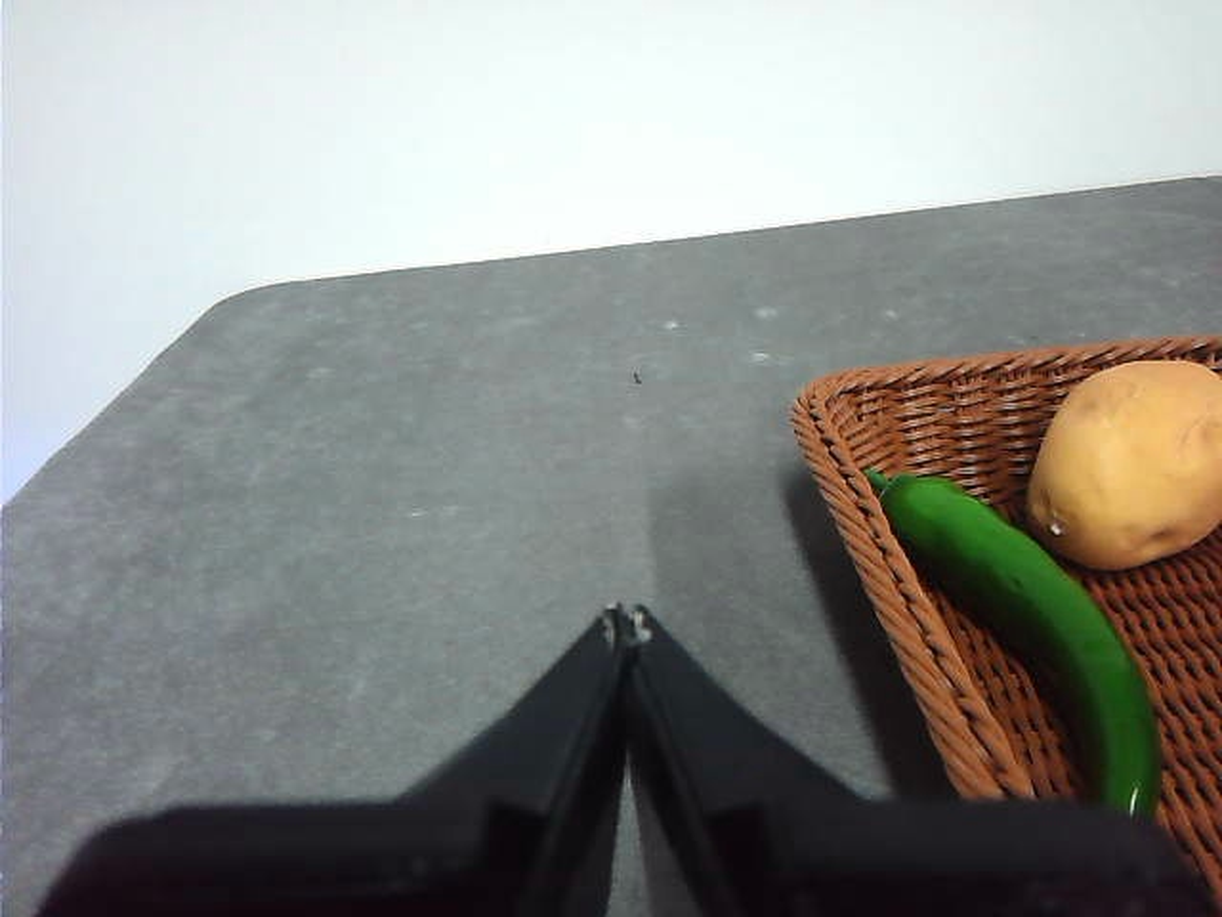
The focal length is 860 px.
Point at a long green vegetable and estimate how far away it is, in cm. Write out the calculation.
Position in the image: (1041, 619)
Edges: (928, 476), (1157, 793)
Size in pixels = √((1157 − 928)² + (793 − 476)²) = 391 px
True size ≈ 12.6 cm
Distance = focal length × true size / size in pixels = 860 × 12.6 / 391 = 27.7 cm
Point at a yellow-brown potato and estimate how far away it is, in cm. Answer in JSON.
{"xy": [1137, 465], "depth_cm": 27.9}
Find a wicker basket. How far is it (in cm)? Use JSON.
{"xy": [860, 554], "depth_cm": 26.5}
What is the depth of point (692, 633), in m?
0.322
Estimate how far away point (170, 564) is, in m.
0.397
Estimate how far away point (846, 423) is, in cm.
34.2
